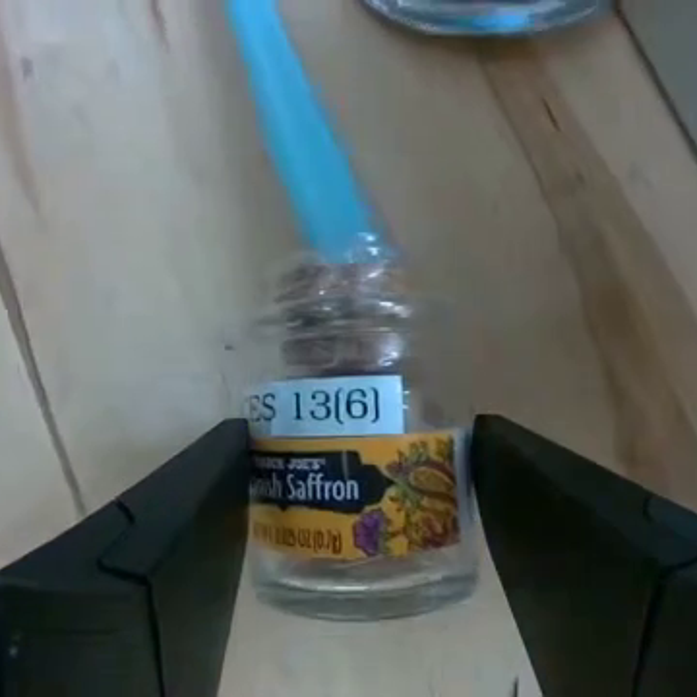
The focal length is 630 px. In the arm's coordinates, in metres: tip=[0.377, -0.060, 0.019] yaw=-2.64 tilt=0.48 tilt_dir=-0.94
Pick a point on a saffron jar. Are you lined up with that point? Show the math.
Saffron jar: pixel (357, 492)
Going straight down, the gripper lands at: (376, 451)
Error right in the picture ≈ -0.003 m
Error up in the picture ≈ -0.005 m
Picture right, in the arm's axes = (cos(yaw), sin(yaw)) = (cos(-2.64), sin(-2.64)) = (-0.877, -0.481)
Picture up, in the arm's axes = (-sin(yaw), cos(yaw)) = (0.481, -0.877)
Move = error right · picture right + error up · picture up = -0.003 · (-0.877, -0.481) + (-0.005) · (0.481, -0.877) = (0.000, 0.006) m
Goal = tip + move = (0.377, -0.060) + (0.000, 0.006) = (0.377, -0.054) m
Distance to move = √(0.000² + 0.006²) = 0.006 m
Lined up (within 0.02 m)? 0.006 < 0.02, so yes
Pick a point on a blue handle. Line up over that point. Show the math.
Blue handle: pixel (301, 144)
Going straight down, the gripper lands at: (376, 451)
Error right in the picture ≈ -0.015 m
Error up in the picture ≈ 0.064 m
Picture right, in the arm's axes = (cos(yaw), sin(yaw)) = (cos(-2.64), sin(-2.64)) = (-0.877, -0.481)
Picture up, in the arm's axes = (-sin(yaw), cos(yaw)) = (0.481, -0.877)
Move = error right · picture right + error up · picture up = -0.015 · (-0.877, -0.481) + 0.064 · (0.481, -0.877) = (0.044, -0.049) m
Goal = tip + move = (0.377, -0.060) + (0.044, -0.049) = (0.421, -0.109) m
Distance to move = √(0.044² + (-0.049)²) = 0.066 m
Already lined up (within 0.02 m)? 0.066 ≥ 0.02, so no
